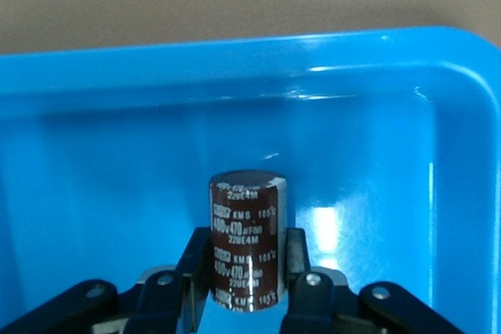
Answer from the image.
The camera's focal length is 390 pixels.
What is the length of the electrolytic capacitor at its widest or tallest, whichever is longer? 51mm
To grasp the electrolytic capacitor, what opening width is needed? 27mm
